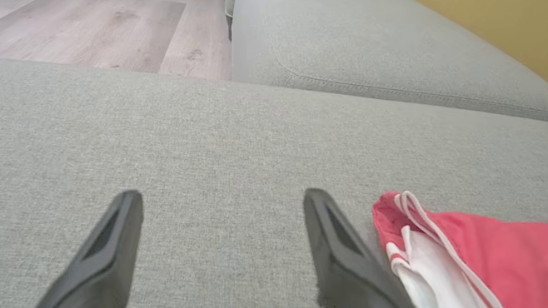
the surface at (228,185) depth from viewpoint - 277mm.
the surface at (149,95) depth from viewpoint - 385mm.
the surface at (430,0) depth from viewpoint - 1409mm.
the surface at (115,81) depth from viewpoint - 411mm.
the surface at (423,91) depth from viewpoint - 668mm.
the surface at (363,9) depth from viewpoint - 945mm.
